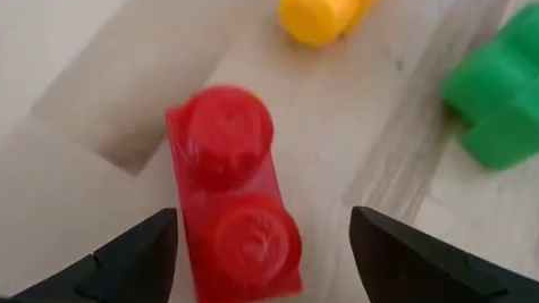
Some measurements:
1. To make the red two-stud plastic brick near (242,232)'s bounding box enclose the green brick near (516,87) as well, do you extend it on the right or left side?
right
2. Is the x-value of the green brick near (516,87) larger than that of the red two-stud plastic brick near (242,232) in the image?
yes
